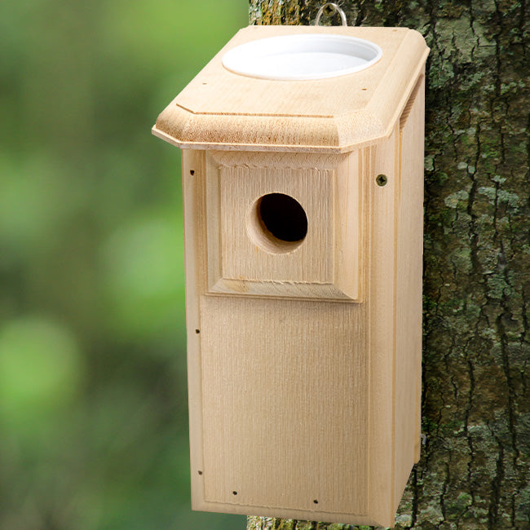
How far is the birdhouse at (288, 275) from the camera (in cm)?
286.2
